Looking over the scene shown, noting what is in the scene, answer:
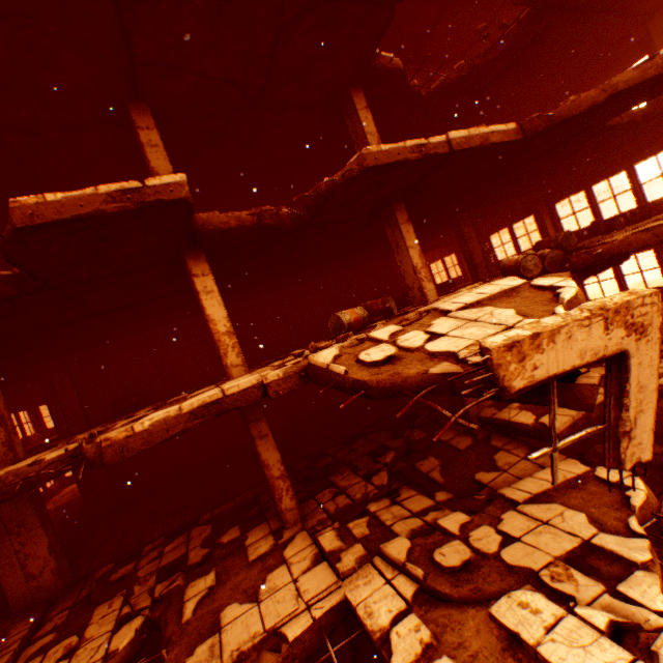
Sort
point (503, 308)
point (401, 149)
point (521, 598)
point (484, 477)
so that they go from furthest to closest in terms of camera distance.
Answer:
1. point (484, 477)
2. point (401, 149)
3. point (503, 308)
4. point (521, 598)

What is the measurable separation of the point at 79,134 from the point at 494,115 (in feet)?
43.7

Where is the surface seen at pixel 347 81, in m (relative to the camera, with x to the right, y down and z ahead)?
(0.39, -6.00, 7.95)

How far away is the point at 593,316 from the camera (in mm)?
2639

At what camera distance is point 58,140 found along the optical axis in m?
6.59

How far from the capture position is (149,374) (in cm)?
1273

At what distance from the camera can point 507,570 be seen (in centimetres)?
408

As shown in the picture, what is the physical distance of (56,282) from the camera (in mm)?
5750

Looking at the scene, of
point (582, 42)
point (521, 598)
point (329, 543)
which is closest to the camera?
point (521, 598)

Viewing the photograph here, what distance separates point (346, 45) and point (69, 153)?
6262 mm

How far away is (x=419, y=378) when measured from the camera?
3666mm

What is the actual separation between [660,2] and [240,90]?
12.3 metres

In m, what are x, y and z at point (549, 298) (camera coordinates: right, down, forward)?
(3.24, -0.49, 4.93)

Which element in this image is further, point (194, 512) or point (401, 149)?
point (194, 512)

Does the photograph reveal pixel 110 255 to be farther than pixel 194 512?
No

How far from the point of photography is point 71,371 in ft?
38.9

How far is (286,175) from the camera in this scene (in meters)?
11.2

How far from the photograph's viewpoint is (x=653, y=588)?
3.37 metres

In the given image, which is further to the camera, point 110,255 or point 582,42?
point 582,42

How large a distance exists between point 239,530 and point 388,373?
5.55 meters

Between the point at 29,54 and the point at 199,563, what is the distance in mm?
9015

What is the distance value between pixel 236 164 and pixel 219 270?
354 cm

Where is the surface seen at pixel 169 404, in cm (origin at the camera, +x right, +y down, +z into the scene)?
(-326, 147, 668)
